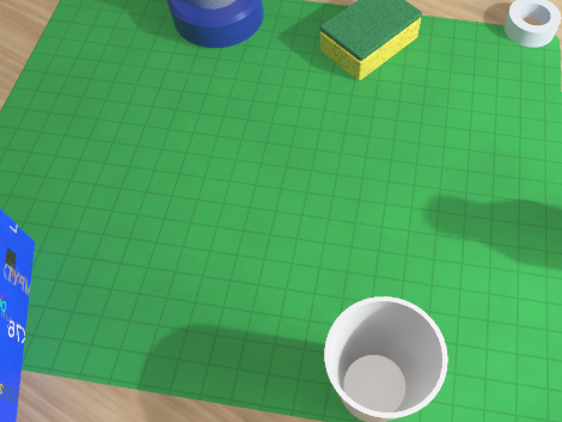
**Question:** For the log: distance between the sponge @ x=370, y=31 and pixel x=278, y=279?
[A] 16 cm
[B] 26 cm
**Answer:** [B] 26 cm

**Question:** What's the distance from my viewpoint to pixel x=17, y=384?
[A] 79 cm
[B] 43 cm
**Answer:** [B] 43 cm

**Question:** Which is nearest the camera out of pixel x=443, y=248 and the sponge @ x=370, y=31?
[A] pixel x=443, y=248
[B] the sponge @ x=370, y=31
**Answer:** [A] pixel x=443, y=248

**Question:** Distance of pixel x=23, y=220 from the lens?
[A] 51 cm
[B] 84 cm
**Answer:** [A] 51 cm

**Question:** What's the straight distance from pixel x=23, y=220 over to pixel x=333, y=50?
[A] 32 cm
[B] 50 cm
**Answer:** [A] 32 cm

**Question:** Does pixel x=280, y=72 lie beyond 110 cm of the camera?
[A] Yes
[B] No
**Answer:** [B] No

